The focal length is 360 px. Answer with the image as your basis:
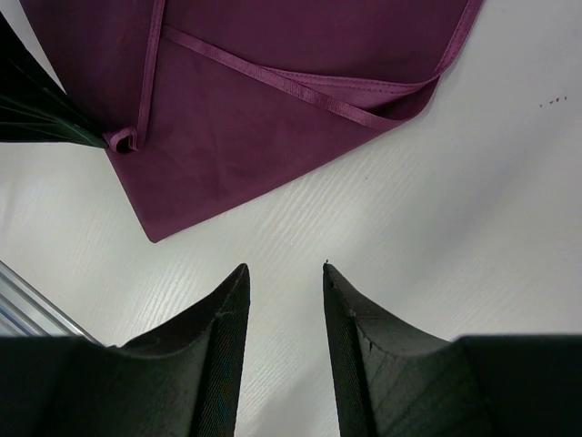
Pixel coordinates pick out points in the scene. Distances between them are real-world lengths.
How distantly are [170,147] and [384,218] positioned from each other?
0.180 metres

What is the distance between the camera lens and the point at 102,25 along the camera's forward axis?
279mm

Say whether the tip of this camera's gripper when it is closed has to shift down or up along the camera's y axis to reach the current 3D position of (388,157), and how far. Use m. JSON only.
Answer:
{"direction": "up", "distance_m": 0.064}

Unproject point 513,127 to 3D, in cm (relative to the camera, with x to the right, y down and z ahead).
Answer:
(13.8, -5.6, 21.7)

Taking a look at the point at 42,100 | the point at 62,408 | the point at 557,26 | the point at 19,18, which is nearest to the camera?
the point at 62,408

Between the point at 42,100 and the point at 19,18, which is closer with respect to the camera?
the point at 42,100

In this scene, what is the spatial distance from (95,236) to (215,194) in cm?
14.9

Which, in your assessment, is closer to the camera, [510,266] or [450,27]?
[450,27]

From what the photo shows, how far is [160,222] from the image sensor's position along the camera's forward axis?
318 mm

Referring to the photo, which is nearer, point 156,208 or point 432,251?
point 432,251

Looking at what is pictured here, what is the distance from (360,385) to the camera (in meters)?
0.068

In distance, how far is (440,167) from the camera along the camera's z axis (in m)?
0.237

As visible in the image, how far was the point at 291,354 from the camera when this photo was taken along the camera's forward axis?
0.320 metres

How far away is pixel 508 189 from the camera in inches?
8.98

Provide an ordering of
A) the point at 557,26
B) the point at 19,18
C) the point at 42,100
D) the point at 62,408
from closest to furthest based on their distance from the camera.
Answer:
the point at 62,408 → the point at 557,26 → the point at 42,100 → the point at 19,18

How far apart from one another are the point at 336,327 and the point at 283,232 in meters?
0.186

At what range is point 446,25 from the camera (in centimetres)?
21.1

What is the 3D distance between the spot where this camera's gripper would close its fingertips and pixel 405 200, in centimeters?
13.6

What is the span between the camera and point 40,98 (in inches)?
9.33

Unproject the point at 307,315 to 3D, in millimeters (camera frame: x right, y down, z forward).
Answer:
(16, 82, 303)

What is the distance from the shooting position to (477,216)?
9.40 inches

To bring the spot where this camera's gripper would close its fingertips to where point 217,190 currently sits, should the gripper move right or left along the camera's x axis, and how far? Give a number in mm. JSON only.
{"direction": "left", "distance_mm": 56}

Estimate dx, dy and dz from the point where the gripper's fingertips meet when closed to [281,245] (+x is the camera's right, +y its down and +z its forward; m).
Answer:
(-0.004, 0.000, 0.142)

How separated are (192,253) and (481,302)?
23.8 cm

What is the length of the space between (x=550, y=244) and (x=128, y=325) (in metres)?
0.384

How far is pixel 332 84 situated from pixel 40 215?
0.328 m

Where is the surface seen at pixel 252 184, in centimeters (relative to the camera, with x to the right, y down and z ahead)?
(-2.9, -2.7, 28.0)
